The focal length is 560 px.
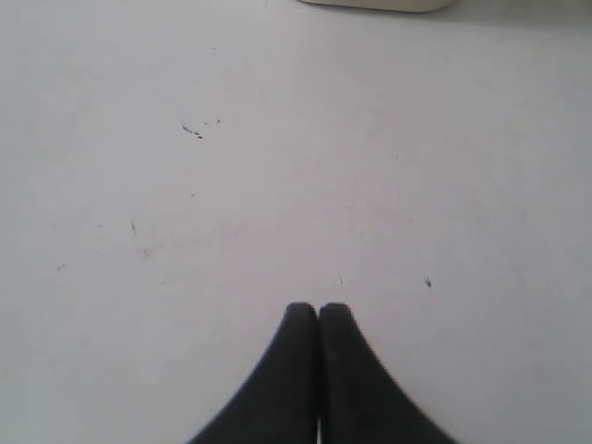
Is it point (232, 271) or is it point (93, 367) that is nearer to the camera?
point (93, 367)

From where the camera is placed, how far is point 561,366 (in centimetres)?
23.4

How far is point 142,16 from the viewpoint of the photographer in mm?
376

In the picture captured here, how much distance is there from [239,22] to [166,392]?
0.861 feet

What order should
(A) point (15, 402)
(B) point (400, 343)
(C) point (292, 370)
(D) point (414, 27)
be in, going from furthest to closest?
1. (D) point (414, 27)
2. (B) point (400, 343)
3. (A) point (15, 402)
4. (C) point (292, 370)

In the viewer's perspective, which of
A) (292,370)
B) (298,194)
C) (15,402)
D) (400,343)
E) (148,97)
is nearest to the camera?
(292,370)

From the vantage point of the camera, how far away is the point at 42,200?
26.7cm

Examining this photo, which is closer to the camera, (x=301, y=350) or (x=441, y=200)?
(x=301, y=350)

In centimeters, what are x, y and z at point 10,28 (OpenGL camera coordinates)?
(-17.9, 12.2, -35.4)

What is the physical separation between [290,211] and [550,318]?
0.418 ft

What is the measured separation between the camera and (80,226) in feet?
0.850

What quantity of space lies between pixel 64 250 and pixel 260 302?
0.294 ft

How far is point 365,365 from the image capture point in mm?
91

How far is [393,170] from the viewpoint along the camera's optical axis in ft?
0.985

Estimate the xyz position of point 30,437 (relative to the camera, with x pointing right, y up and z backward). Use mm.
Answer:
(-91, -74, -200)

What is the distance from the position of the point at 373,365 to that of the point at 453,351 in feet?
0.516

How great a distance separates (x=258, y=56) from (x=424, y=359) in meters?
0.221

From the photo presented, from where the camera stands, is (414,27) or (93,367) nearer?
(93,367)

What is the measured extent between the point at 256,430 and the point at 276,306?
16.7 cm

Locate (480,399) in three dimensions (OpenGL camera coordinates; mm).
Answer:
(72, -69, -221)

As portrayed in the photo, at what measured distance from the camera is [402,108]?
337 millimetres

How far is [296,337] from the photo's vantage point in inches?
3.92

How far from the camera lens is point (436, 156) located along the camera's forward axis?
0.311m
